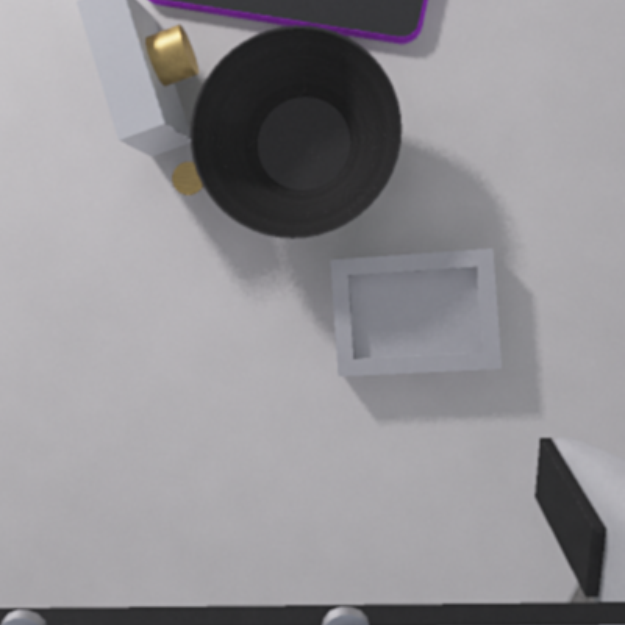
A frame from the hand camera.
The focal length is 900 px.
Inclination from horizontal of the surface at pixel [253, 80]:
52°
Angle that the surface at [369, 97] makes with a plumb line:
37°
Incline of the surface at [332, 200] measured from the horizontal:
52°
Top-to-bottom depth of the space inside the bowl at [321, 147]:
4 cm
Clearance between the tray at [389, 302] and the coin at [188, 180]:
8 cm
